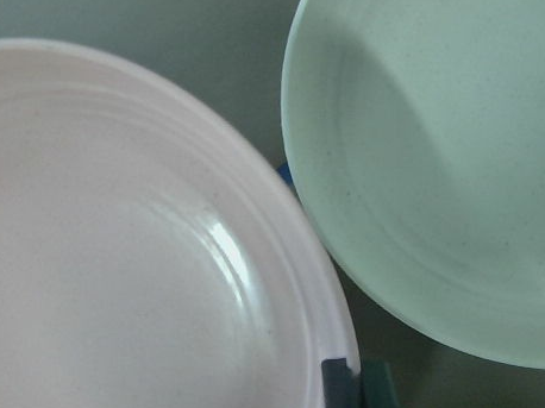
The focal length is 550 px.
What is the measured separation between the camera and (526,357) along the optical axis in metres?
0.20

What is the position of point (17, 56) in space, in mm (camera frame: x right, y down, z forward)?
(-71, -41, 159)

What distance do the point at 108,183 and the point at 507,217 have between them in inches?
5.86

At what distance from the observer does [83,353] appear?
0.19 metres

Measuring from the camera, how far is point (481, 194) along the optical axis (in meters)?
0.22

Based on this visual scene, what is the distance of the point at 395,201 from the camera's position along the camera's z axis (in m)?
0.23

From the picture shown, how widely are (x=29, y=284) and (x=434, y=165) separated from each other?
15.6 cm

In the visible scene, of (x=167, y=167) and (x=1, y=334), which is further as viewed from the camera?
(x=1, y=334)

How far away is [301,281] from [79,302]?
78mm

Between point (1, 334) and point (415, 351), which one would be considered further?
point (415, 351)

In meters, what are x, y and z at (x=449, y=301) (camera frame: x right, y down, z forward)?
(0.069, 0.038, 0.213)

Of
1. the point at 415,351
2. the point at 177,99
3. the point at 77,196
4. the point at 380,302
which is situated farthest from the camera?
the point at 415,351

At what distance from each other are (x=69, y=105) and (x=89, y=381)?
0.302 ft

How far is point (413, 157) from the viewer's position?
0.735ft

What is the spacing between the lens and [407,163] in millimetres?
225

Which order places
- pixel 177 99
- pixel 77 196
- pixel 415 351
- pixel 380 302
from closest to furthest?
pixel 177 99, pixel 77 196, pixel 380 302, pixel 415 351

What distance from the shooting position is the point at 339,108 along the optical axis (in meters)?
0.23

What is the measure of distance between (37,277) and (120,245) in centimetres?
3.3

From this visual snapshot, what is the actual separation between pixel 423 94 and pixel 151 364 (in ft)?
0.48

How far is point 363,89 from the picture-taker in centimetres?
22.7

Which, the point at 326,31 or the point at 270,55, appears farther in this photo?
the point at 270,55

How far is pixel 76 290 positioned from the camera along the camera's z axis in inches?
7.33

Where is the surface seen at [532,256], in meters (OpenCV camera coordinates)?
(0.102, 0.021, 0.210)
